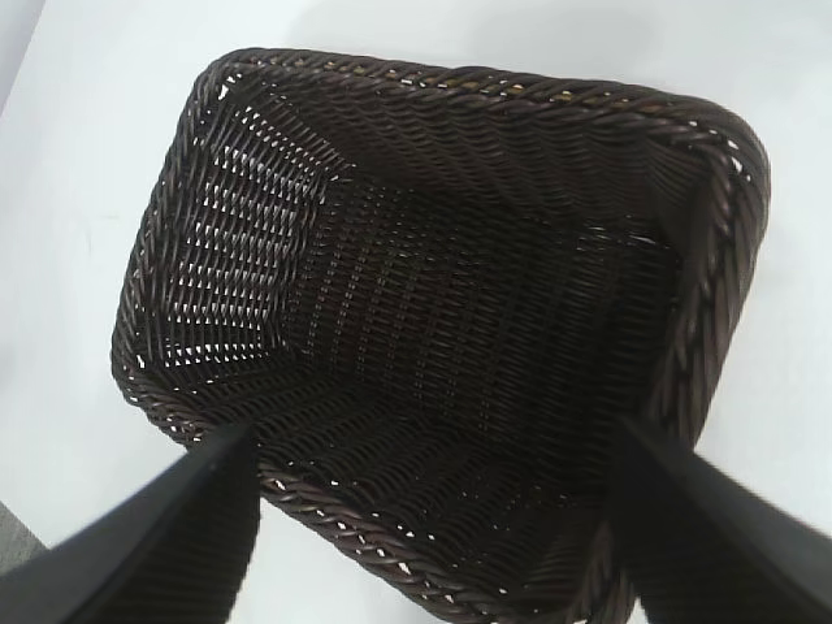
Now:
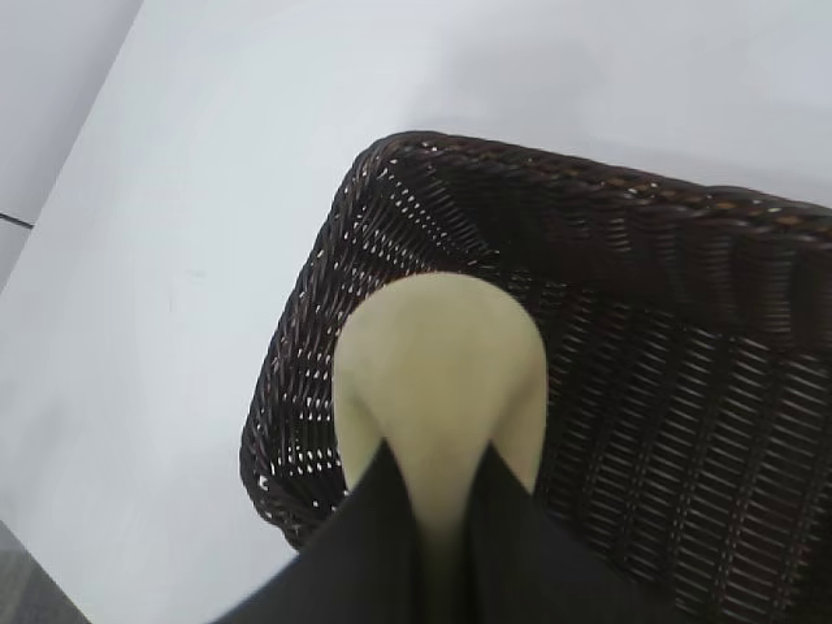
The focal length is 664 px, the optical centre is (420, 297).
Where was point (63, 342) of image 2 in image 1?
out of view
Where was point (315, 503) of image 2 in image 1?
[175, 387]
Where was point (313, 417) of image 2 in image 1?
[182, 320]
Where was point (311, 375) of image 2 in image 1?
[175, 282]
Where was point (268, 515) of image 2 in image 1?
[133, 399]
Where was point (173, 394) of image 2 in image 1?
[92, 328]
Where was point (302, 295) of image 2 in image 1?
[156, 212]
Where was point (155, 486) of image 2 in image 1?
[79, 411]
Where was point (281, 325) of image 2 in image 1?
[139, 240]
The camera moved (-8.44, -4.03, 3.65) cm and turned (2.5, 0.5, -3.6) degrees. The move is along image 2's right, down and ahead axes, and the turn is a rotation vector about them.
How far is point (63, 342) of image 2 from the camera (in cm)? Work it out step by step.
Match in image 1: out of view, so can't triangulate
Depth by eye ≈ 57.3 cm
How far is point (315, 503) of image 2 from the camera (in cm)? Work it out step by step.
Match in image 1: (175, 387)
Lens distortion: small
Without the rotation = (175, 387) rotated by (-2.5, -0.5, 3.6) degrees = (161, 401)
Shift in x = 161 - 315 = -154 px
Pixels from centre = 161 - 420 = -259 px
Depth = (focal length × move right - pixels from centre × move ahead) / shift = (664 × (-8.44) - (-259) × 3.65) / (-154) = (-5604.16 - (-945.35)) / (-154) = -4658.81 / (-154) = 30.3 cm
